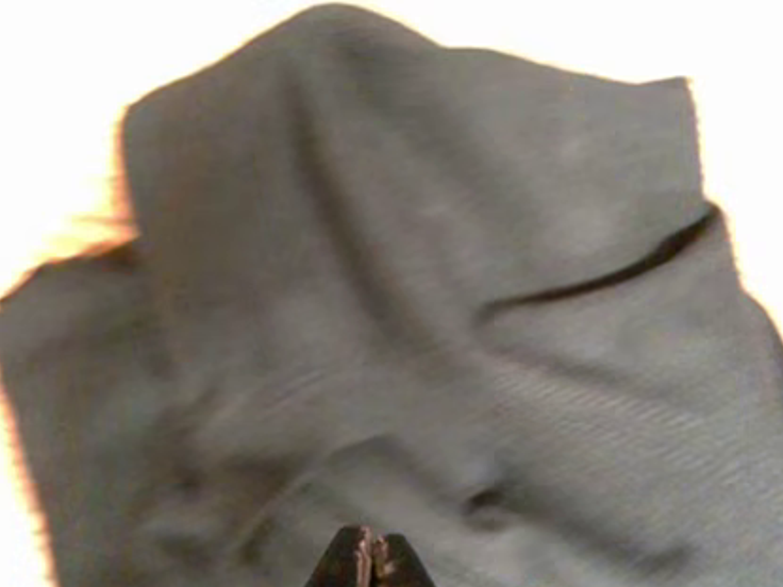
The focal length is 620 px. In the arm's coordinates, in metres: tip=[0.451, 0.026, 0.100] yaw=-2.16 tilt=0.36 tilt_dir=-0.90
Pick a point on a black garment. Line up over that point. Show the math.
Black garment: pixel (421, 336)
Where the gripper would land: (344, 447)
Gap right in the picture ~ 0.020 m
Gap up in the picture ~ 0.028 m
Picture right, in the arm's axes = (cos(yaw), sin(yaw)) = (cos(-2.16), sin(-2.16)) = (-0.556, -0.831)
Picture up, in the arm's axes = (-sin(yaw), cos(yaw)) = (0.831, -0.556)
Move = gap right * picture right + gap up * picture up = 0.020 * (-0.556, -0.831) + 0.028 * (0.831, -0.556) = (0.012, -0.032) m
Goal = tip + move = (0.451, 0.026) + (0.012, -0.032) = (0.463, -0.006) m
Length of the move = sqrt(0.012**2 + (-0.032)**2) = 0.034 m
Lined up already (within 0.02 m)? 0.034 >= 0.02, so no
